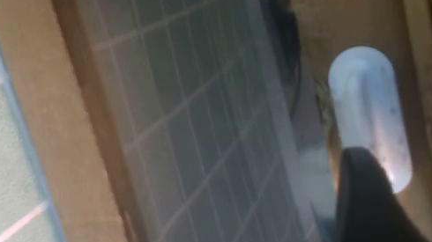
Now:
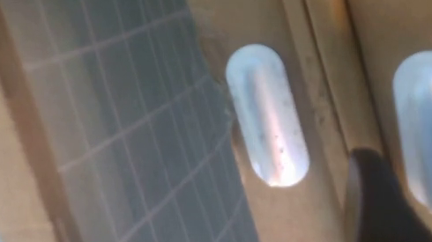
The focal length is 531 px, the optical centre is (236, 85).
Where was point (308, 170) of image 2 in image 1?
[410, 181]
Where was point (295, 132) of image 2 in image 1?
[402, 141]
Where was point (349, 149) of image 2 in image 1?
out of view
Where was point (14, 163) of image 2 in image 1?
[85, 155]
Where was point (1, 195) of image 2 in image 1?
[68, 186]
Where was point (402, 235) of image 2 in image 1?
on the gripper
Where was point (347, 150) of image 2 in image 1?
out of view
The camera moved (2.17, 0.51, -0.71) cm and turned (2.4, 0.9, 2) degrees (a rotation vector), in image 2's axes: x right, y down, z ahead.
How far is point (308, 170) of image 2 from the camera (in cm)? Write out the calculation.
Match in image 1: (410, 181)
Lens distortion: small
Without the rotation = (410, 181) rotated by (-2.4, -0.9, -2) degrees = (406, 198)
Parallax in x = 406 − 308 = 98 px
Pixels from centre = 406 − 236 = 170 px
Depth = (focal length × move right − pixels from centre × move ahead) / parallax = (531 × 2.17 − 170 × (-0.71)) / 98 = (1152.27 − (-120.7)) / 98 = 1272.97 / 98 = 13.0 cm
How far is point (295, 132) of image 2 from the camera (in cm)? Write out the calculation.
Match in image 1: (402, 141)
Lens distortion: small
Without the rotation = (402, 141) rotated by (-2.4, -0.9, -2) degrees = (396, 158)
Parallax in x = 396 − 295 = 101 px
Pixels from centre = 396 − 236 = 160 px
Depth = (focal length × move right − pixels from centre × move ahead) / parallax = (531 × 2.17 − 160 × (-0.71)) / 101 = (1152.27 − (-113.6)) / 101 = 1265.87 / 101 = 12.5 cm
